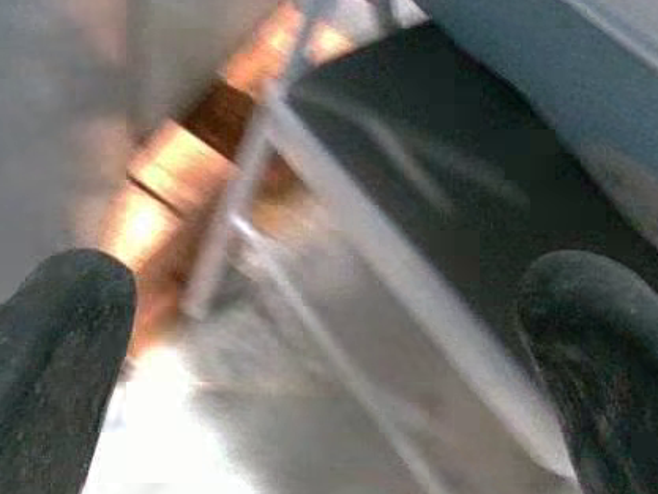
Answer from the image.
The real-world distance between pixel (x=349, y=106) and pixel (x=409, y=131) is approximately 0.049 m.
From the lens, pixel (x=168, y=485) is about 0.702 m away.
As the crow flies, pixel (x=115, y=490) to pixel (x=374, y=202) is 0.466 m.
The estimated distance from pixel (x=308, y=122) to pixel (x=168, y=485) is 0.455 m.
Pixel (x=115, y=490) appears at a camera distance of 0.687 m.
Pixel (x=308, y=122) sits 0.480 m from the camera.
